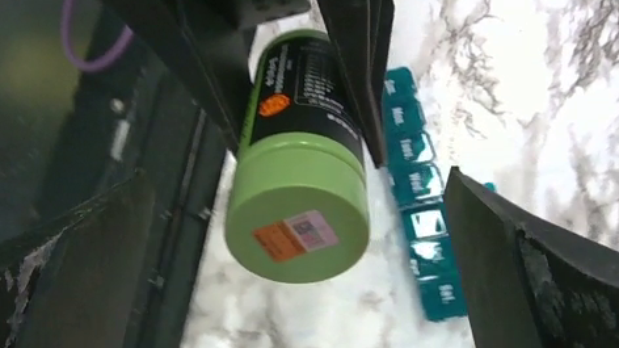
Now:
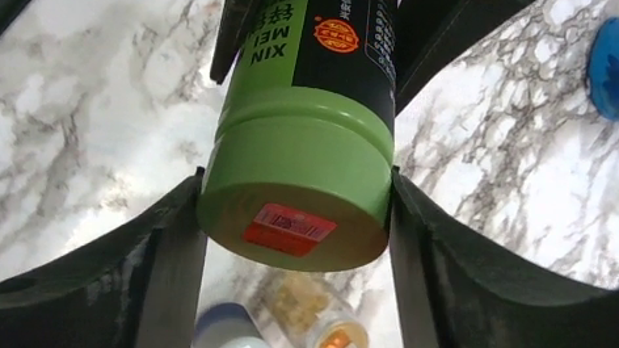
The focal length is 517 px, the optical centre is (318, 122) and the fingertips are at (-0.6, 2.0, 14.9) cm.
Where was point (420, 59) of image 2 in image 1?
[347, 84]
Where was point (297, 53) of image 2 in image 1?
[252, 128]
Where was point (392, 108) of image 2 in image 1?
[335, 124]
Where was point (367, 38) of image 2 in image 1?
[297, 94]
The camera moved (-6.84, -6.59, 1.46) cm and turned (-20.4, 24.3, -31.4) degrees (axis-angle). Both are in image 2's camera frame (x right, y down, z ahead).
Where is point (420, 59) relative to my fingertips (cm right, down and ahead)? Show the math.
Match in image 1: (347, 84)
Lens distortion: small
With the camera's turn undone = (347, 84) rotated by (20.4, -24.3, 31.4) degrees = (196, -157)
Shift in x = 196 - 420 = -224 px
Pixels from centre = 196 - 318 = -122 px
Depth = (focal length × move right - pixels from centre × move ahead) / shift = (517 × (-6.84) - (-122) × 1.46) / (-224) = (-3536.28 - (-178.12)) / (-224) = -3358.16 / (-224) = 15.0 cm
Right of the camera = (x - centre x) × depth / focal length = (420 - 318) × 15.0 / 517 = 3.0 cm
Down from the camera = (y - centre y) × depth / focal length = (59 - 122) × 15.0 / 517 = -1.8 cm
Offset = (right, down, depth) - fingertips = (3.0, -1.8, 15.0) - (-0.6, 2.0, 14.9) = (3.6, -3.8, 0.1) cm
Between the fingers? no
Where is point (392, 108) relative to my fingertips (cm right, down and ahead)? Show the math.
Match in image 1: (335, 124)
Lens distortion: small
With the camera's turn undone = (335, 124) rotated by (20.4, -24.3, 31.4) degrees = (160, -124)
Shift in x = 160 - 392 = -232 px
Pixels from centre = 160 - 318 = -158 px
Depth = (focal length × move right - pixels from centre × move ahead) / shift = (517 × (-6.84) - (-158) × 1.46) / (-232) = (-3536.28 - (-230.68)) / (-232) = -3305.6 / (-232) = 14.2 cm
Right of the camera = (x - centre x) × depth / focal length = (392 - 318) × 14.2 / 517 = 2.0 cm
Down from the camera = (y - centre y) × depth / focal length = (108 - 122) × 14.2 / 517 = -0.4 cm
Offset = (right, down, depth) - fingertips = (2.0, -0.4, 14.2) - (-0.6, 2.0, 14.9) = (2.6, -2.4, -0.7) cm
Between the fingers? no
